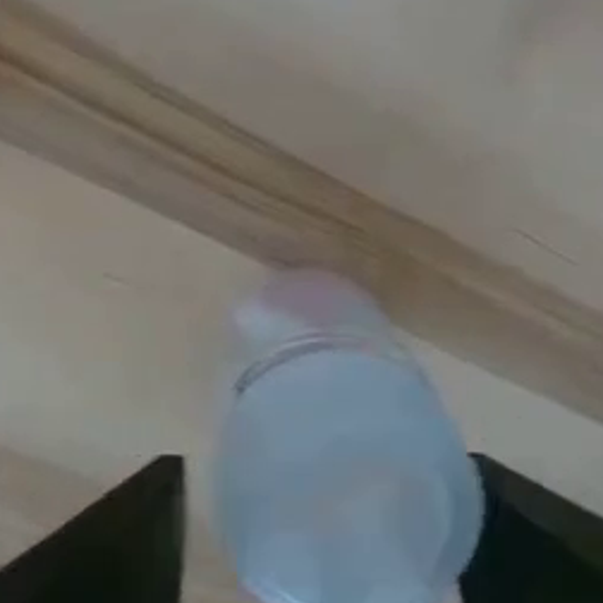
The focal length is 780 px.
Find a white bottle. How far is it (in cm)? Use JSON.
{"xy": [345, 472], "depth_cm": 9.8}
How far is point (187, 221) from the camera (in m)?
0.142
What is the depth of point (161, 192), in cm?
14.0
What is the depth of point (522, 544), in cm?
8.2
